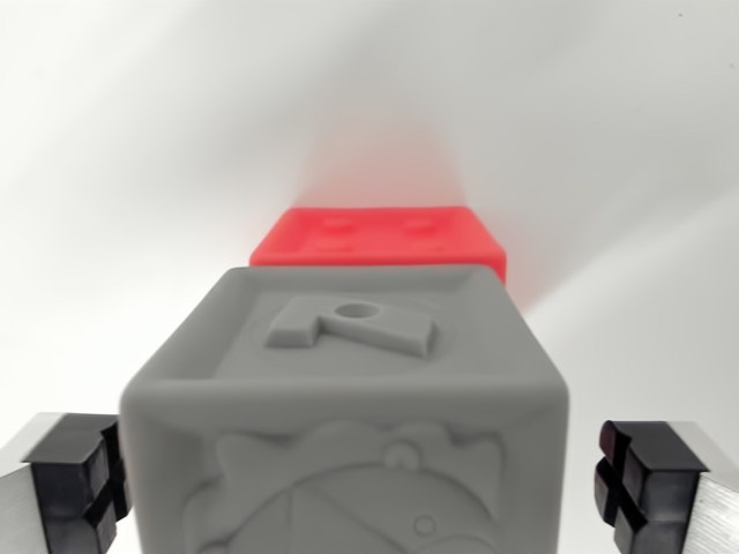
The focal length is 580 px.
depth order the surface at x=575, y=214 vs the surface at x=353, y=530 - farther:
The surface at x=575, y=214.
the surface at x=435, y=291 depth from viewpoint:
4.3 inches.
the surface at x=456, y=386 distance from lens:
2.9 inches.
